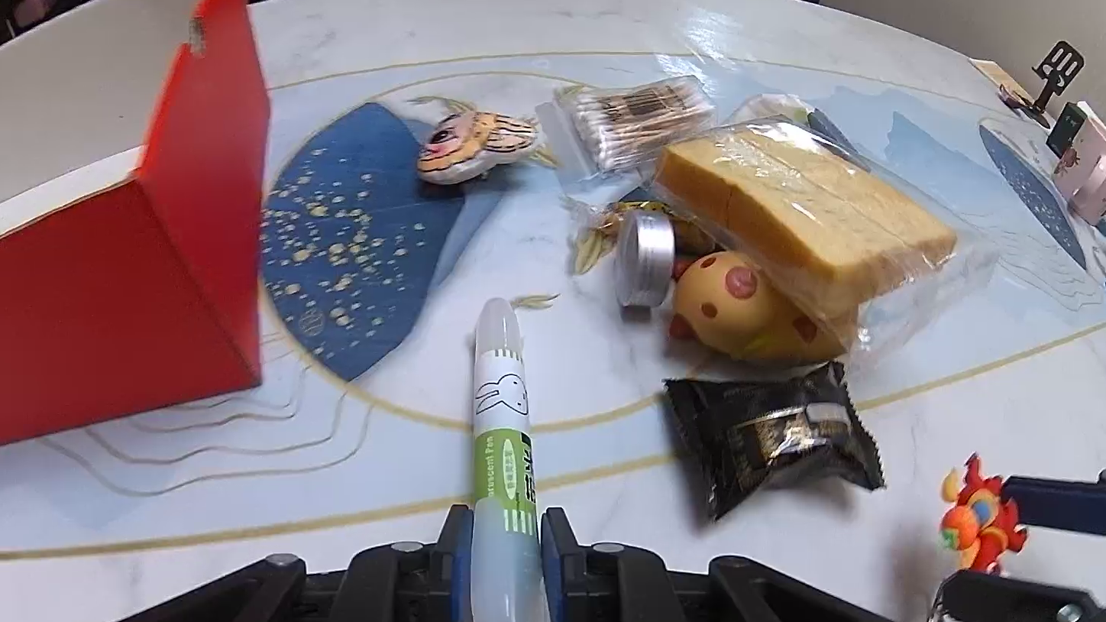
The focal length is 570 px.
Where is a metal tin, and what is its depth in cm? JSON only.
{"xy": [645, 251], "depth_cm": 20.6}
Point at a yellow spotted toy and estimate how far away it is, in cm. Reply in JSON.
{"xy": [726, 309], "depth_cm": 19.1}
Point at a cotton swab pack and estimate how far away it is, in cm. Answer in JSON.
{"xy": [633, 118], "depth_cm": 27.1}
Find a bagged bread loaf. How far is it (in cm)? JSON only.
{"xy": [803, 210], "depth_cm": 17.1}
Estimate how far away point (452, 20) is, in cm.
37.1
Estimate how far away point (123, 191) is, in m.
0.116
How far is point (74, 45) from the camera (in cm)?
21.3
